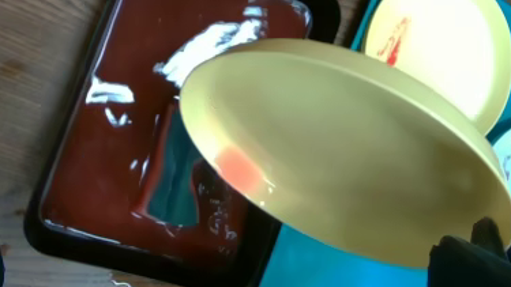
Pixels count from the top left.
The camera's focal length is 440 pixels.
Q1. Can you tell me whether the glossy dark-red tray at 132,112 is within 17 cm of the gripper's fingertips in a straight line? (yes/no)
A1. No.

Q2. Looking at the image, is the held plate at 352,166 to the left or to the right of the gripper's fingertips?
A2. Right.

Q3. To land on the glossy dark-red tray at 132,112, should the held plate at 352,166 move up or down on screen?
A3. Up.

